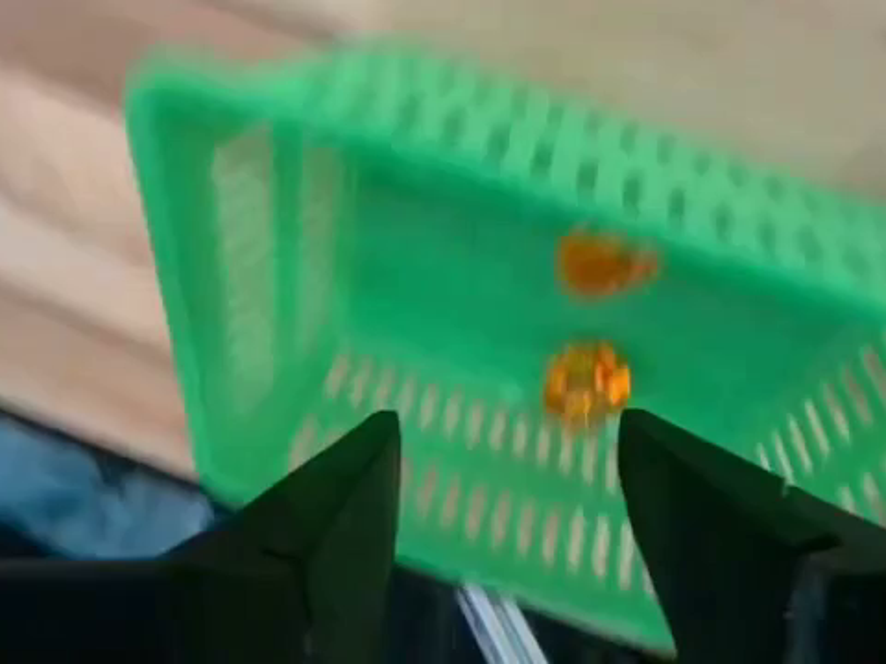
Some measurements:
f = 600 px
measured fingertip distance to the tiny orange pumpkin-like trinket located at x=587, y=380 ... 5.6cm.
